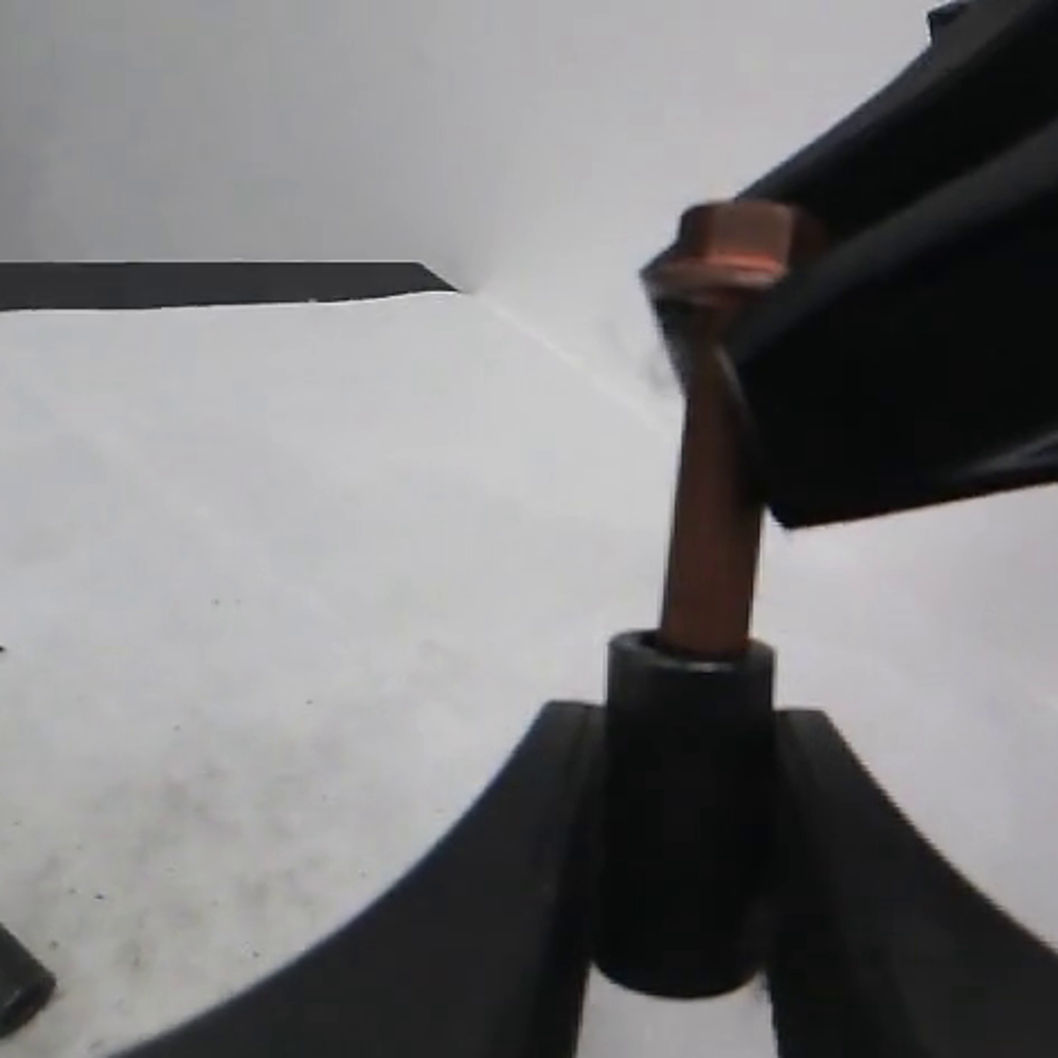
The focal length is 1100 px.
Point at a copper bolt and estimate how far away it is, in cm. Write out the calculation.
Location: (736, 247)
Opposite edges: (662, 643), (744, 202)
Span in pixels = √((744 − 662)² + (643 − 202)²) = 449 px
Physical span ≈ 4.5 cm
Distance = focal length × physical span ÷ span in pixels = 1100 × 4.5 ÷ 449 = 11.0 cm
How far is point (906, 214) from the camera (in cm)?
10.1
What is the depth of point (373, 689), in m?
0.441
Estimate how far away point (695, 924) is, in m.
0.107
